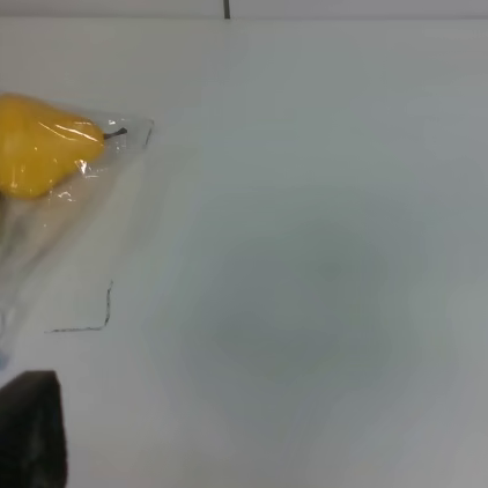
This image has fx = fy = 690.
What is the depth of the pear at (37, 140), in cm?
51.9
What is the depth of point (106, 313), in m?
0.468
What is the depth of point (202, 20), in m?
0.714
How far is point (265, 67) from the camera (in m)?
0.654
